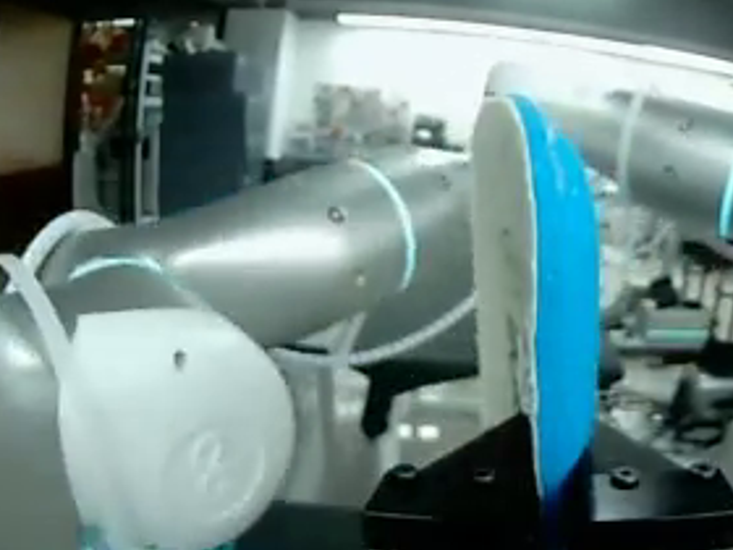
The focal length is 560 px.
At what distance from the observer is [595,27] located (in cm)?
449.2

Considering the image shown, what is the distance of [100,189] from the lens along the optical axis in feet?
13.23

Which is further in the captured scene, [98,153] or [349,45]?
[349,45]

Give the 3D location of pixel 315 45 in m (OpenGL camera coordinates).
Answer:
(-0.653, 2.349, -5.515)

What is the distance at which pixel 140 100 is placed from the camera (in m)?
3.95

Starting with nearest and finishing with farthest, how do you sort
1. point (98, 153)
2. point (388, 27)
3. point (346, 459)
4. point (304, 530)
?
point (304, 530), point (346, 459), point (98, 153), point (388, 27)

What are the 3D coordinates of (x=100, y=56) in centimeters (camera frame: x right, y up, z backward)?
(-225.2, 157.8, -381.9)

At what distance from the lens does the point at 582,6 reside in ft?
14.70

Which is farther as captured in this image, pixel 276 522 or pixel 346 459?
pixel 346 459

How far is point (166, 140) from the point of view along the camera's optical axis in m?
1.79

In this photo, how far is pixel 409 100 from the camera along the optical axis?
17.803 feet

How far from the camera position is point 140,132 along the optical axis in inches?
158.12

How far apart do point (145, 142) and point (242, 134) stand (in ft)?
9.14

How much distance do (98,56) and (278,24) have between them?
219.4 cm

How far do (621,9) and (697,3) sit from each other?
0.78 m

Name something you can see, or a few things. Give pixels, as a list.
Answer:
- insole (543, 260)

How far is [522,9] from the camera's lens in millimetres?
4653

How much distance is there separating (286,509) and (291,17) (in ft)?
18.21
